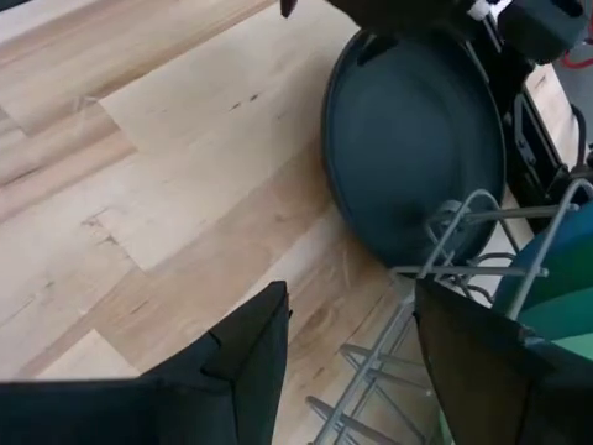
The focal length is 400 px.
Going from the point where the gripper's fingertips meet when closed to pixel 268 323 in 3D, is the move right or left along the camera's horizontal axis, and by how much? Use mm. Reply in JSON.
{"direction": "left", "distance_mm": 20}

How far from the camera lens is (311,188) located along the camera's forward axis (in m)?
0.27

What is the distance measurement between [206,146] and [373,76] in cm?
14.0

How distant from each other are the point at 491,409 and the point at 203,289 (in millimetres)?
180

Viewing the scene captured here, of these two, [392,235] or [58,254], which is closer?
[58,254]

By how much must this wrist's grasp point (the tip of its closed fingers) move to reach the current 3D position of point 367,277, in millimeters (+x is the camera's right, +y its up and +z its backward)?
(37, -21, -179)

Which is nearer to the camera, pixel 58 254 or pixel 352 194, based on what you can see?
pixel 58 254

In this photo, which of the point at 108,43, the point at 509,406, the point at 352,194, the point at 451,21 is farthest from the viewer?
the point at 352,194

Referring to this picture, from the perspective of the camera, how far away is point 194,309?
0.22m

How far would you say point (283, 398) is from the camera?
0.802 feet

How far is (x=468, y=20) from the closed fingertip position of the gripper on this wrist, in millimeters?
141

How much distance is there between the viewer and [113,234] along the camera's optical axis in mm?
204

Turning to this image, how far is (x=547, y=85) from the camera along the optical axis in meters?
0.46

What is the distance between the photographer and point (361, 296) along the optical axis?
0.928ft

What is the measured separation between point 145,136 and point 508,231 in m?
0.31

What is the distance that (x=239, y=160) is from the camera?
24.3 centimetres

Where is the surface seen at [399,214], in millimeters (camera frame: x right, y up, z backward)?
(79, 6, -302)

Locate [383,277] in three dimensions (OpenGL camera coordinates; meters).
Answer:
(0.065, -0.041, -0.295)

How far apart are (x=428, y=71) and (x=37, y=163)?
0.28m

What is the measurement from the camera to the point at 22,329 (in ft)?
0.59

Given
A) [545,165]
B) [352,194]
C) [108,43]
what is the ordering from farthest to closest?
[545,165] → [352,194] → [108,43]

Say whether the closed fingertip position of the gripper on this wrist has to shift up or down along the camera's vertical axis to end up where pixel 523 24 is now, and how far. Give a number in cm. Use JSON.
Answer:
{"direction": "up", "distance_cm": 10.2}

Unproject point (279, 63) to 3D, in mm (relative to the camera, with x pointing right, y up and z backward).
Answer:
(-11, 106, -265)

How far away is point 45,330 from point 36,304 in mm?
13

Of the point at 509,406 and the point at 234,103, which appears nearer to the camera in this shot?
the point at 509,406

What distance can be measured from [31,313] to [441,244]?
240 millimetres

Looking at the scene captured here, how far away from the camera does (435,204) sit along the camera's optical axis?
12.73 inches
